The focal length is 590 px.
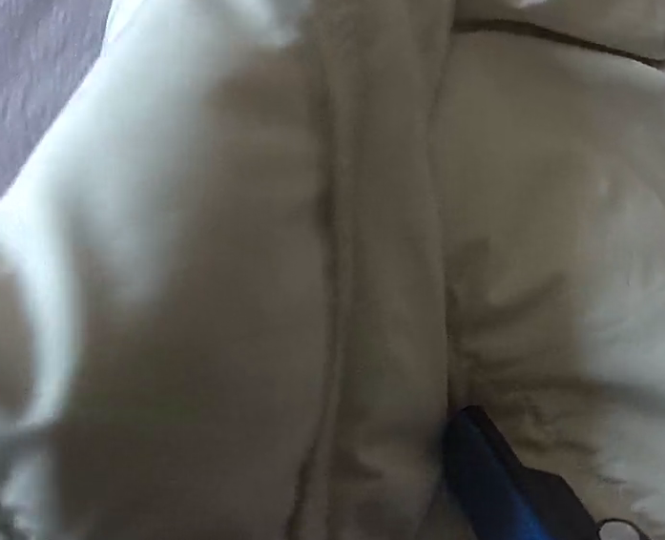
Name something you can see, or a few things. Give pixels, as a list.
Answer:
- jacket (246,238)

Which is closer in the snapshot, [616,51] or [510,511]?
[510,511]

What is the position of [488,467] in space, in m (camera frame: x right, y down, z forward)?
(0.028, 0.033, 0.094)

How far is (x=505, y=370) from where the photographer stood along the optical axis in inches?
4.47

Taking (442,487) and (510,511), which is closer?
(510,511)

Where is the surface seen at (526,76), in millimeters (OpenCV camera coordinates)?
(43, -41, 117)

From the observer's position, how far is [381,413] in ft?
0.291

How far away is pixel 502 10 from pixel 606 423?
90 mm

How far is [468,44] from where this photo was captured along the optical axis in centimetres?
11.6

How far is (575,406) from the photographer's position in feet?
0.380

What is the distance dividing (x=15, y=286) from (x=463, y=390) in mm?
88

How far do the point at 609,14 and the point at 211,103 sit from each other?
0.104 m

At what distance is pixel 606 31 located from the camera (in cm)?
11.9

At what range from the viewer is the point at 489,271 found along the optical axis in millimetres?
109

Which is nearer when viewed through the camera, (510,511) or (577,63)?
(510,511)

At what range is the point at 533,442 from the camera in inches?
4.50

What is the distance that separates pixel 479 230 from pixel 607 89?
0.052 m

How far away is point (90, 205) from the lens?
0.057 m
